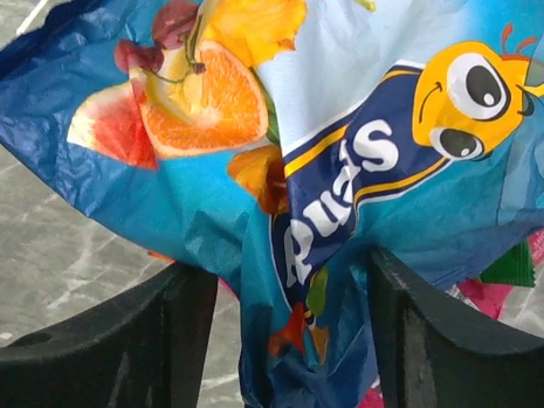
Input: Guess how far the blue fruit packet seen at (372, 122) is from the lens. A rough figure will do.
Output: roughly 13 centimetres
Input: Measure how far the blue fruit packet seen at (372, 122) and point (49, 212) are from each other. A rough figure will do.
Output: roughly 19 centimetres
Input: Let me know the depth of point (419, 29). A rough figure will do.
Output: roughly 13 centimetres
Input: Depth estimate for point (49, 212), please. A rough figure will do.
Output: roughly 24 centimetres
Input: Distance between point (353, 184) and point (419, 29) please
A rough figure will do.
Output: roughly 5 centimetres
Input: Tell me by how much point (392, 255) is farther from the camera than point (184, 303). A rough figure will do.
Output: roughly 2 centimetres
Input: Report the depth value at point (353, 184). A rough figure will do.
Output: roughly 13 centimetres
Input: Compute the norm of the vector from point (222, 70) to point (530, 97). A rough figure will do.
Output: roughly 9 centimetres
